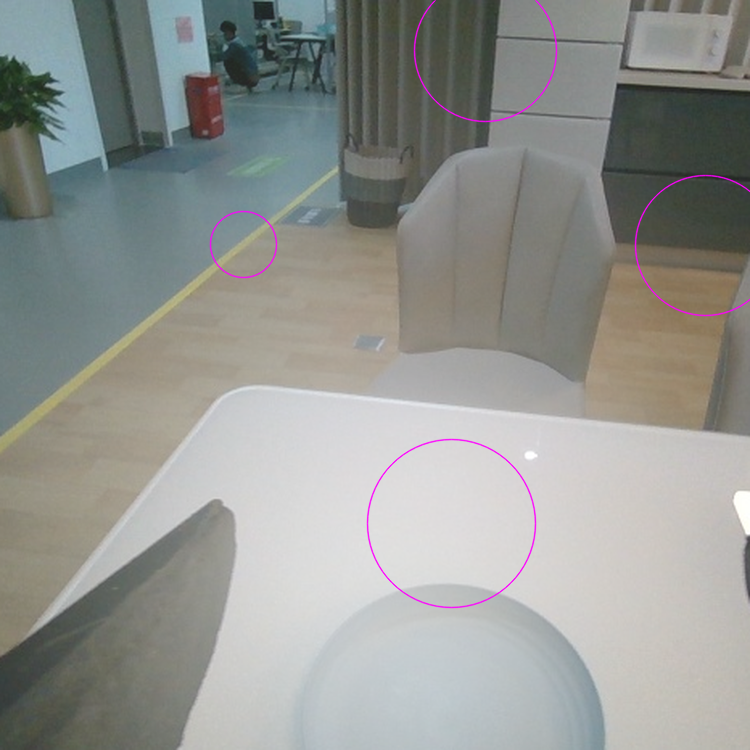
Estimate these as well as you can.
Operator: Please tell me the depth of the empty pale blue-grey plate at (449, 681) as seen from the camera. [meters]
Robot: 0.459 metres
